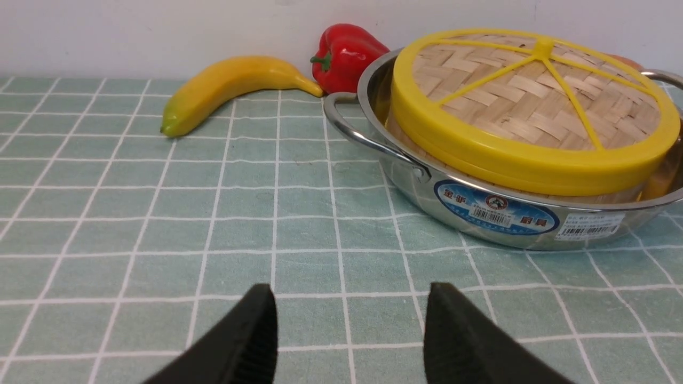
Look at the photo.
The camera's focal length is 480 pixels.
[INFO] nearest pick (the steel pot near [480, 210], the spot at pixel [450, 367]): The spot at pixel [450, 367]
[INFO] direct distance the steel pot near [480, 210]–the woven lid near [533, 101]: 8.9 cm
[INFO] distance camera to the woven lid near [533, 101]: 32.8 cm
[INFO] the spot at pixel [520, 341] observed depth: 27.9 cm
